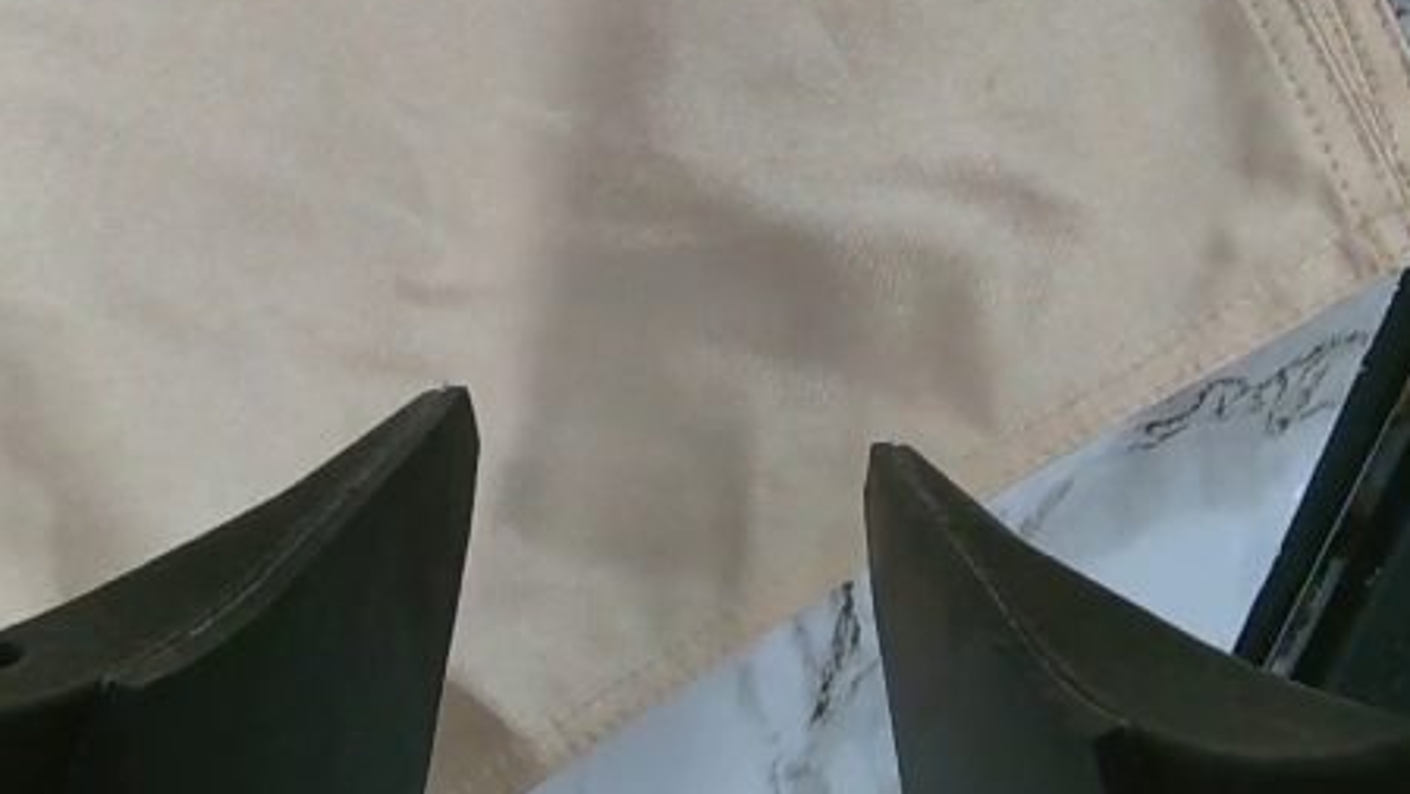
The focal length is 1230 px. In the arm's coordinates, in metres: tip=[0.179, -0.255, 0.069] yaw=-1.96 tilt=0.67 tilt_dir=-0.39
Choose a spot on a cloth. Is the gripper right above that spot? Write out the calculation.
Cloth: at (755, 14)
Where the gripper would land: (668, 368)
Gap right in the picture ≈ 0.014 m
Gap up in the picture ≈ 0.056 m
Picture right, in the arm's axes = (cos(yaw), sin(yaw)) = (cos(-1.96), sin(-1.96)) = (-0.379, -0.925)
Picture up, in the arm's axes = (-sin(yaw), cos(yaw)) = (0.925, -0.379)
Move = gap right · picture right + gap up · picture up = 0.014 · (-0.379, -0.925) + 0.056 · (0.925, -0.379) = (0.046, -0.034) m
Target = tip + move = (0.179, -0.255) + (0.046, -0.034) = (0.225, -0.289) m
Distance to move = √(0.046² + (-0.034)²) = 0.057 m
Lined up (within 0.02 m)? 0.057 ≥ 0.02, so no
